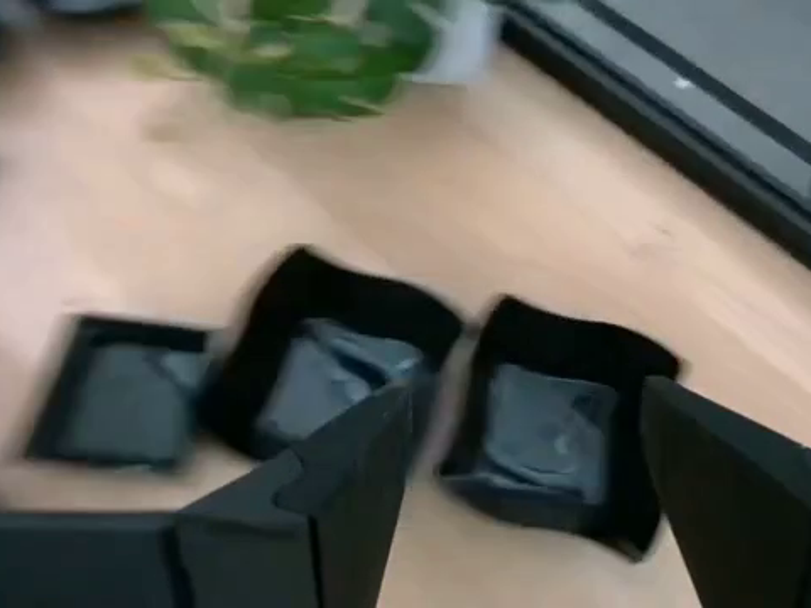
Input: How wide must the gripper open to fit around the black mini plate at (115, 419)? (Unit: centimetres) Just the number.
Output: 6
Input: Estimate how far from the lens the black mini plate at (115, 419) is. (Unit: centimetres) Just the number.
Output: 23
